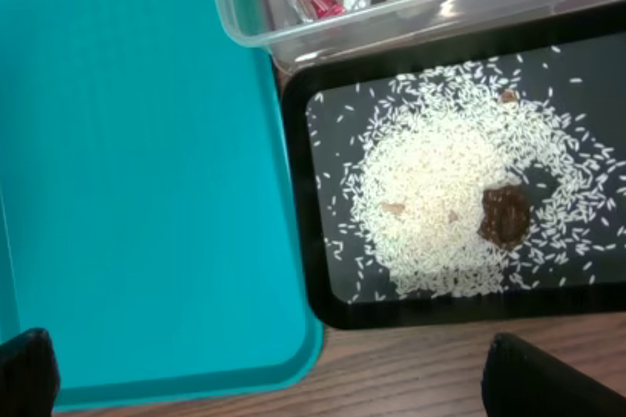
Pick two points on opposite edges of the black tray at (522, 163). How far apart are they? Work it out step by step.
True size ≈ 19.6 cm
Edge pixels: (504, 28), (543, 315)
Size in pixels = √((543 − 504)² + (315 − 28)²) = 290 px
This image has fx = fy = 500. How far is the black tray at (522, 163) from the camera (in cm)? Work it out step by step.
Depth = focal length × true size ÷ size in pixels = 500 × 19.6 ÷ 290 = 33.8 cm
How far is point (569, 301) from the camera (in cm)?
33.1
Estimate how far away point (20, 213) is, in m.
0.469
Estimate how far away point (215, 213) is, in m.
0.412
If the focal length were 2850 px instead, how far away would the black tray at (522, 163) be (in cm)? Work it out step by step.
Depth = focal length × true size ÷ size in pixels = 2850 × 19.6 ÷ 290 = 192.6 cm
